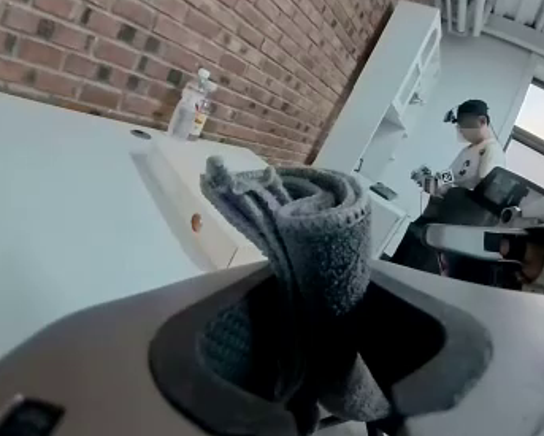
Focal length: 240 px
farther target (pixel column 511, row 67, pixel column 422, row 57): pixel column 511, row 67
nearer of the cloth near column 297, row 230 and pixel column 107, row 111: the cloth near column 297, row 230
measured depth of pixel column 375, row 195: 1.32 metres
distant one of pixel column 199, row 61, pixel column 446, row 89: pixel column 446, row 89
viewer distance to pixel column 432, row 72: 1.31 metres
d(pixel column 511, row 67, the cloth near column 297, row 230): 3.01 metres
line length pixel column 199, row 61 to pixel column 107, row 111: 0.31 metres
